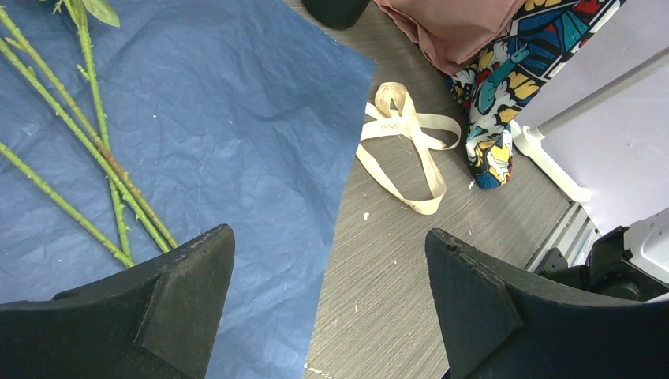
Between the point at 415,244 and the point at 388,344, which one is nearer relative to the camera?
the point at 388,344

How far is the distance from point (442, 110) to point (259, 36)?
1.064 ft

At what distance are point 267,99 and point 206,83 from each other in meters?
0.068

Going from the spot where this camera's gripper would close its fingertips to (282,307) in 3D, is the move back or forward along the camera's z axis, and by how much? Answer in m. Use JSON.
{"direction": "forward", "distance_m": 0.153}

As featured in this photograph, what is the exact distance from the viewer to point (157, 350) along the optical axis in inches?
3.30

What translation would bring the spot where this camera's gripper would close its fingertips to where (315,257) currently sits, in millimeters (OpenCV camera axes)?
(-16, 47, 191)

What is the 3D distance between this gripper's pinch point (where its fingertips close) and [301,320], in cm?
18.6

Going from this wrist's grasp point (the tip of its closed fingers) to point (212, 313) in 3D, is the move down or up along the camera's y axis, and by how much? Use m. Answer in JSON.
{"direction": "down", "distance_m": 0.026}

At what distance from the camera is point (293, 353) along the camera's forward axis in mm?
289

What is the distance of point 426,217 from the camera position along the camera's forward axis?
45.2 centimetres

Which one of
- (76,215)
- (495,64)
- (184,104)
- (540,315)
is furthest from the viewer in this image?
(495,64)

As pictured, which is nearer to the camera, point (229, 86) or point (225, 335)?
point (225, 335)

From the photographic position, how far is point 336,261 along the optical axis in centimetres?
35.3

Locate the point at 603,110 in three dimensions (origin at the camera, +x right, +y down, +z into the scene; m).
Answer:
(0.511, -0.155, 0.639)

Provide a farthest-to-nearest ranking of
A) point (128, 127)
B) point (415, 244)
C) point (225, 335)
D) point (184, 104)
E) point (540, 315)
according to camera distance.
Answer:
point (415, 244) → point (184, 104) → point (128, 127) → point (225, 335) → point (540, 315)

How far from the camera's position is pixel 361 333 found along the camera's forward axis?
0.334 metres

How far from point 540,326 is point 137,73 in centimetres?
36.7

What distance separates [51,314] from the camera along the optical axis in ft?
0.174

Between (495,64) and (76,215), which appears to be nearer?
(76,215)

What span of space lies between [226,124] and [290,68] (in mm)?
135

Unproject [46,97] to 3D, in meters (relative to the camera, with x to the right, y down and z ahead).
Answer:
(-0.220, -0.072, 0.257)

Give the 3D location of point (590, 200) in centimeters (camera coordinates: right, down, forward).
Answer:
(54.2, 1.9, 71.3)

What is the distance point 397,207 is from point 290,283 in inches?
7.07

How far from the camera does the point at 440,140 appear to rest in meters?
0.541

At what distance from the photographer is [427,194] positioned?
47.1 centimetres

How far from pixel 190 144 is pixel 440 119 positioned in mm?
390

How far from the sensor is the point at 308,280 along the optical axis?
1.071ft
